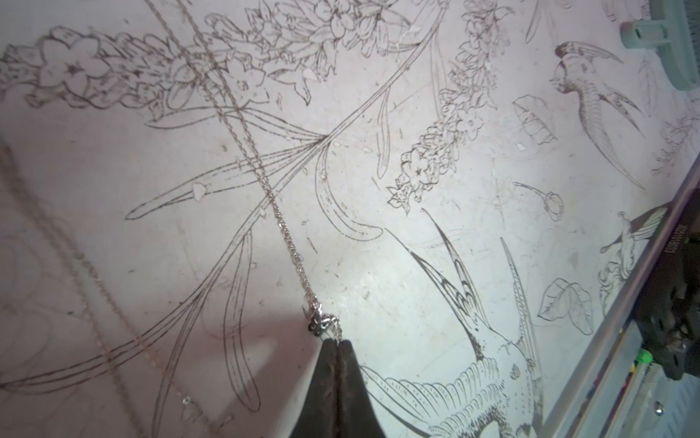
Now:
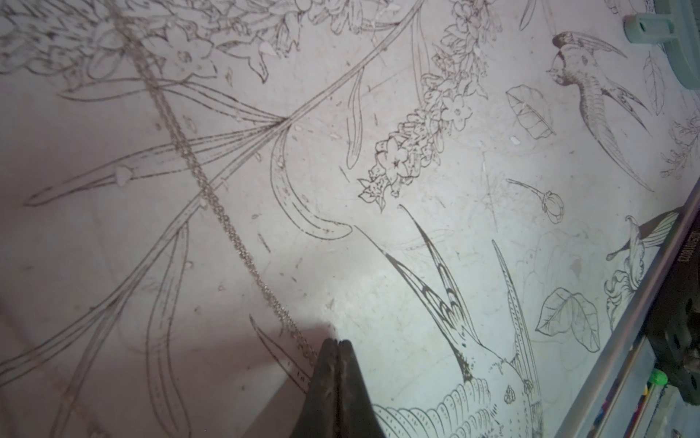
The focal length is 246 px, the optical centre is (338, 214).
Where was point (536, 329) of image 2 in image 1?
[538, 315]
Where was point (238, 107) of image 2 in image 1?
[288, 128]
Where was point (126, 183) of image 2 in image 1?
[202, 198]
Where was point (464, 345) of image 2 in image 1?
[476, 329]
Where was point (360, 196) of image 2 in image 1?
[389, 202]
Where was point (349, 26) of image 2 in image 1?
[377, 49]
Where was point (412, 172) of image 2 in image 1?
[432, 179]
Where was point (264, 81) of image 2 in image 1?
[307, 104]
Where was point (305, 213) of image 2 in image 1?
[344, 218]
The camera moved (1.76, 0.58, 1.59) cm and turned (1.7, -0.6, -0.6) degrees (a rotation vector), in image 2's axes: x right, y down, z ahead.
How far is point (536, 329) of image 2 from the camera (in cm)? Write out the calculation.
Same point in image 1: (538, 315)
Lens distortion: small, but non-square pixels can throw off triangulation
Estimated depth ≈ 14.5 cm
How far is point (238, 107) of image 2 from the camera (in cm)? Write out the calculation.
Same point in image 1: (288, 128)
Lens distortion: small
With the camera's turn undone = (288, 128) rotated by (-1.7, 0.6, 0.6) degrees = (292, 136)
Disparity in x = 292 − 238 = 54 px
Pixels from centre = 292 − 338 = -46 px
Depth = (focal length × move right − pixels from centre × move ahead) ÷ disparity = (246 × 1.76 − (-46) × 1.59) ÷ 54 = (432.96 − (-73.14)) ÷ 54 = 506.1 ÷ 54 = 9.4 cm
